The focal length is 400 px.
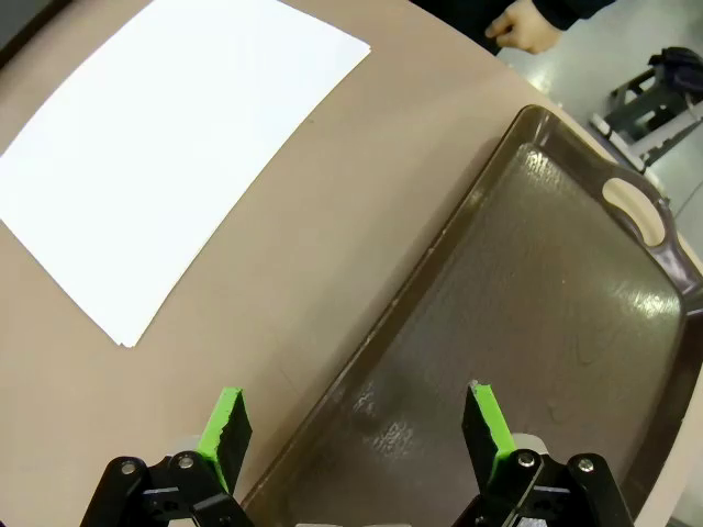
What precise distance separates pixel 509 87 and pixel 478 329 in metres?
0.220

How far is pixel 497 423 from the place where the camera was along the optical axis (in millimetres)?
108

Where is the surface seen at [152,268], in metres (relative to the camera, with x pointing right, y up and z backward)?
(-0.133, 0.005, -0.239)

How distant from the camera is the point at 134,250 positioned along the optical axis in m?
0.239

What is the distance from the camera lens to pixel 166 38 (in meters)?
0.272

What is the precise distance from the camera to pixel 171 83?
26.5cm

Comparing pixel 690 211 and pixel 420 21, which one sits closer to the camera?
pixel 420 21

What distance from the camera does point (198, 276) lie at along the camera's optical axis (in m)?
0.244

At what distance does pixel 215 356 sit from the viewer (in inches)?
9.30

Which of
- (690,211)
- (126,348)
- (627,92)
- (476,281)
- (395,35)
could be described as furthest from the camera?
(627,92)

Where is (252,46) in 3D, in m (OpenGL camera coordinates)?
(-0.083, 0.188, -0.280)

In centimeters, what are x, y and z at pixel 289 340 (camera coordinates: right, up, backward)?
(-4.0, -4.1, -24.5)

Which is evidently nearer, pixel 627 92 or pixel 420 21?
pixel 420 21

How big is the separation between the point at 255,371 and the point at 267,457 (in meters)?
0.056

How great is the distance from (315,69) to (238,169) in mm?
105

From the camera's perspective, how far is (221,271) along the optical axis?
0.246m

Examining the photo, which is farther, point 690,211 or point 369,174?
point 690,211

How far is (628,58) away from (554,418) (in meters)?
2.429

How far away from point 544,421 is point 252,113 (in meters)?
0.311

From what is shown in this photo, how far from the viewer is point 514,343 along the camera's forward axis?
260 mm

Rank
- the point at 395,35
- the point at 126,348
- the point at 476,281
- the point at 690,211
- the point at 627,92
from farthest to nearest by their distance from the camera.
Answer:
the point at 627,92 > the point at 690,211 > the point at 395,35 > the point at 476,281 > the point at 126,348

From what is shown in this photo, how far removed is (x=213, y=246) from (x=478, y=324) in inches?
7.25

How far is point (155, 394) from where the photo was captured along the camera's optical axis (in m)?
0.226
